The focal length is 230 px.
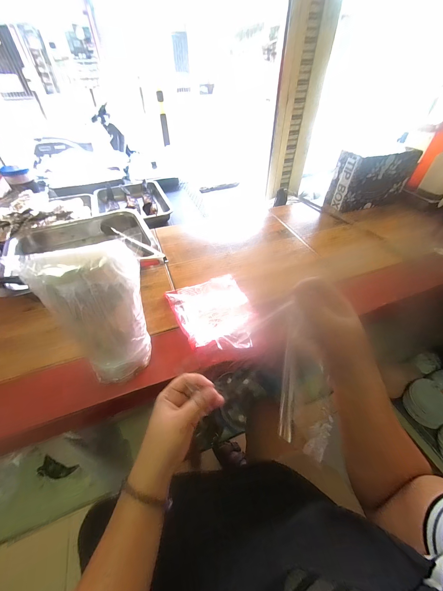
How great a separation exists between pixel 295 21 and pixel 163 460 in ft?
6.107

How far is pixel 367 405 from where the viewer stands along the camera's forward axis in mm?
261

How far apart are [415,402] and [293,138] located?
1.637m

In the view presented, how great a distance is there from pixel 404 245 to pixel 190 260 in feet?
2.427

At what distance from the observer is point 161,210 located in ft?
3.551

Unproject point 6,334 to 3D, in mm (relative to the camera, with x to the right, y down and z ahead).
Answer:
(-433, 78, 462)

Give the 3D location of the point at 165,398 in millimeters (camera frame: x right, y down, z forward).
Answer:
(-72, 131, 292)

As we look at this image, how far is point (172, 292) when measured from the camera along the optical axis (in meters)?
0.510

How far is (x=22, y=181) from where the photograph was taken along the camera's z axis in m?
1.216

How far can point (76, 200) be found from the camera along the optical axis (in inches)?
40.12

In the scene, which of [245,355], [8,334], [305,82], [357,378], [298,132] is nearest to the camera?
[357,378]

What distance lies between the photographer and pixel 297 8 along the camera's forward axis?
1.122 meters

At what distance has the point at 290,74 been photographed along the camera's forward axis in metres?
1.289

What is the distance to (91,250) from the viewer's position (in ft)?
0.868

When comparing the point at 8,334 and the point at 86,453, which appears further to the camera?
the point at 86,453

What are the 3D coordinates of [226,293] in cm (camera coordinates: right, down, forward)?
(1.2, -0.3, 50.5)

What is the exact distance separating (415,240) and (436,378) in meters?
0.769

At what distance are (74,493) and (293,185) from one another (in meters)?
2.072

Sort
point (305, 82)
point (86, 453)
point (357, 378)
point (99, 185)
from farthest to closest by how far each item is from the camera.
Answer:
point (305, 82) → point (99, 185) → point (86, 453) → point (357, 378)

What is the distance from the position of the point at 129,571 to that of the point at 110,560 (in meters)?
0.024

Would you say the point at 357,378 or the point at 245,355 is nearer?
the point at 357,378

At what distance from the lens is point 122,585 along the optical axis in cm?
22.4

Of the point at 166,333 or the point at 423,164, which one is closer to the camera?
the point at 166,333
